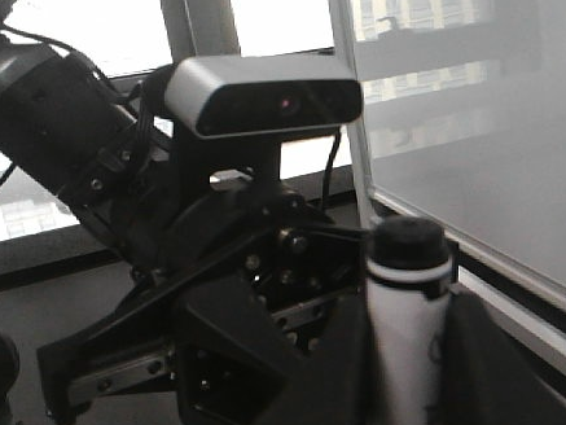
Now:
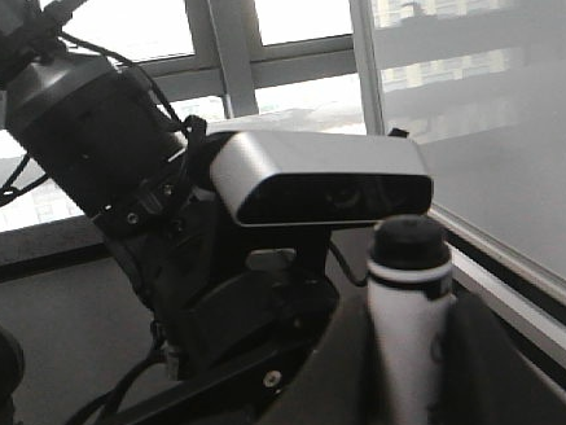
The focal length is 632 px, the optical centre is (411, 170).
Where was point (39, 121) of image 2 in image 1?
moved
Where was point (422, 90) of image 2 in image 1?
[402, 101]
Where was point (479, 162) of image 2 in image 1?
[459, 166]
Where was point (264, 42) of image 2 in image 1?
[244, 56]
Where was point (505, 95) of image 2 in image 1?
[483, 101]
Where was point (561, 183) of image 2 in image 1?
[537, 182]
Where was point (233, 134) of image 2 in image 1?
moved
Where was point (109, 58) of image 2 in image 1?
moved
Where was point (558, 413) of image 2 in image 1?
on the gripper
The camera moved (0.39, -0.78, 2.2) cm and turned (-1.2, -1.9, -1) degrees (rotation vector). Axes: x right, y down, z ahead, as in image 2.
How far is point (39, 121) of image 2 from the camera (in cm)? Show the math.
Match in image 1: it moved, so can't triangulate
Estimated depth ≈ 28.2 cm
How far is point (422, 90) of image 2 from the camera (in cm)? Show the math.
Match in image 1: (402, 101)
Lens distortion: small
With the camera's turn undone = (402, 101) rotated by (1.2, 1.9, 1) degrees = (424, 88)
Parallax in x = 424 - 422 = 2 px, too small to triangulate
Estimated depth ≈ 64.0 cm
